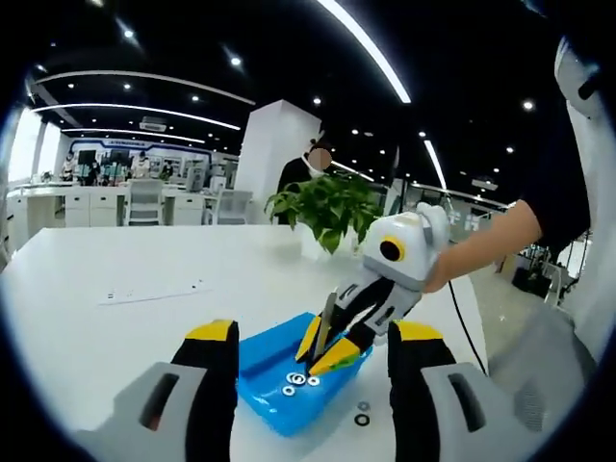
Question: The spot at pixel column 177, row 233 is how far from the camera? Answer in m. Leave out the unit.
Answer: 0.72

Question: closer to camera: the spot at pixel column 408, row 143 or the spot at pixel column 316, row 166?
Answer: spot at pixel column 316, row 166

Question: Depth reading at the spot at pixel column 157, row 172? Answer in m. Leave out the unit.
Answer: 4.30

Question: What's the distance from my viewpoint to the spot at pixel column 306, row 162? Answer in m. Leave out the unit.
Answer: 1.62

